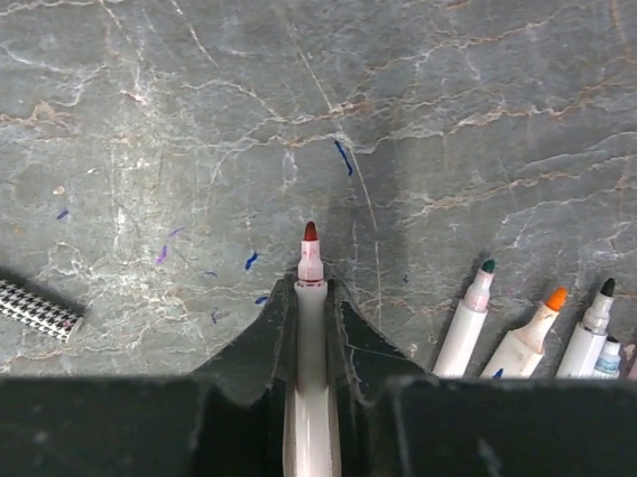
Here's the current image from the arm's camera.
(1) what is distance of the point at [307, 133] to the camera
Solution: It's 137 mm away.
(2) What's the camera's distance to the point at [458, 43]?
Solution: About 129 mm.
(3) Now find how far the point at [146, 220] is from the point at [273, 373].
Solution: My estimate is 82 mm.
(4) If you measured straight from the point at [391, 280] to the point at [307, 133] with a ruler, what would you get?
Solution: Around 52 mm.
